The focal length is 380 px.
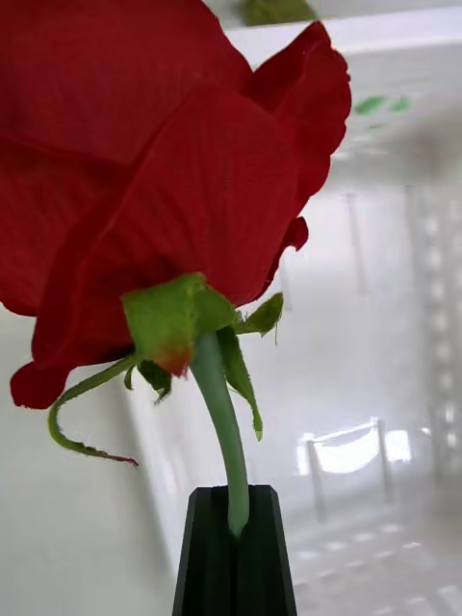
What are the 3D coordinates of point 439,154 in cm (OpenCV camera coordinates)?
(15.4, -11.2, 27.0)

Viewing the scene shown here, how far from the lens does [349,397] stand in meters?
0.290

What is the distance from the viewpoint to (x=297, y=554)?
299mm

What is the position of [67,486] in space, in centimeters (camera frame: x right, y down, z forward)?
(-11.5, 12.9, 27.2)

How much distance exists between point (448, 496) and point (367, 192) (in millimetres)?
259

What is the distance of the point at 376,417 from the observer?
0.977ft

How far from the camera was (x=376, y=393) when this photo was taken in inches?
11.57

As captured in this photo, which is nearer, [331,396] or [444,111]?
[444,111]

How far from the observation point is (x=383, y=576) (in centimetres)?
29.2

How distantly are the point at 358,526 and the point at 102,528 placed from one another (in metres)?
0.203

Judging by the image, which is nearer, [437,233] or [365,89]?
[365,89]

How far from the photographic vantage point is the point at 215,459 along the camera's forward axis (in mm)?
275

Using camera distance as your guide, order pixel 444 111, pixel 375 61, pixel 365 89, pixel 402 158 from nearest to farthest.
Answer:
pixel 375 61 → pixel 365 89 → pixel 444 111 → pixel 402 158

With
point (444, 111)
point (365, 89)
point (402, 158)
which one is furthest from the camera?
point (402, 158)

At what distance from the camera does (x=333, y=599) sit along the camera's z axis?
11.01 inches

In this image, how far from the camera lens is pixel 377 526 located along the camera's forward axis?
0.311 metres

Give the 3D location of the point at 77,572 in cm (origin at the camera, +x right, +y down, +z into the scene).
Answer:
(-11.2, 19.8, 28.1)

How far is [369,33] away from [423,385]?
0.248m

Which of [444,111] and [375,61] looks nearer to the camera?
[375,61]

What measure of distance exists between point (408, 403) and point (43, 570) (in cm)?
30.5

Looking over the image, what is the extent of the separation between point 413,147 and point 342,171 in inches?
2.25

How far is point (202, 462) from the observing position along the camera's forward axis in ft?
0.896

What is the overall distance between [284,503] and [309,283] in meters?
0.171
